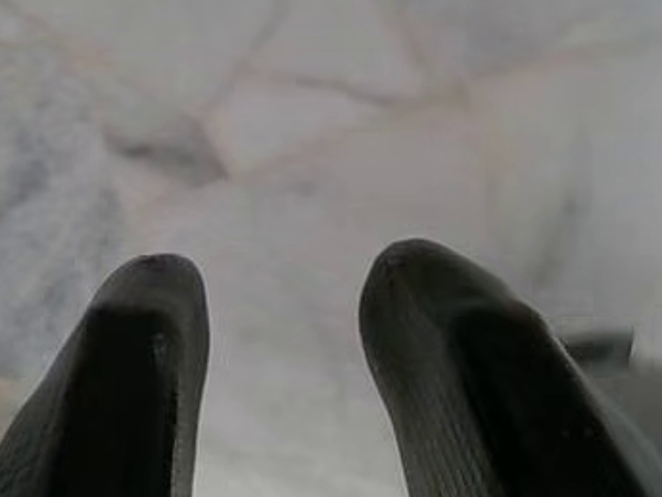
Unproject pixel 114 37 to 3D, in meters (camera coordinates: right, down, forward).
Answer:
(-0.200, -0.195, 0.698)

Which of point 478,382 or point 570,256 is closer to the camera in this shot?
point 478,382

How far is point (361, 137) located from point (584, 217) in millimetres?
187

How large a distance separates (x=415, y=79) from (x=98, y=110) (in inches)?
11.13

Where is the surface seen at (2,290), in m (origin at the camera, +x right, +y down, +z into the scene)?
(-0.302, 0.040, 0.690)

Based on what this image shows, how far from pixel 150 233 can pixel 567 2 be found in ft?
1.303

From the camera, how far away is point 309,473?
2.123 feet

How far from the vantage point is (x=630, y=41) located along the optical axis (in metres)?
0.655

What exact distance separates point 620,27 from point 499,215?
0.592 feet

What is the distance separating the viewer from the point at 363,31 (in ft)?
2.197

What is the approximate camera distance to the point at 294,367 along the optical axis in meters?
0.653

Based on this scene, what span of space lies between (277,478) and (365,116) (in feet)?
1.017

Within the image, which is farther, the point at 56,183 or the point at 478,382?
the point at 56,183

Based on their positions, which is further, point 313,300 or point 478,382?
point 313,300

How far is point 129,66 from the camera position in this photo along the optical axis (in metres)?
0.691

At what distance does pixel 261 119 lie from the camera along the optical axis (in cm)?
67.2

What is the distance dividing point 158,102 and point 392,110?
206 millimetres

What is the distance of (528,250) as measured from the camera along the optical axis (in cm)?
64.6

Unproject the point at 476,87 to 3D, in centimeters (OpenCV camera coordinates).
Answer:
(11.8, -13.2, 65.8)

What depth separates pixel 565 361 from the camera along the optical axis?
74mm

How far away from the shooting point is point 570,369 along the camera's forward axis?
0.073 meters
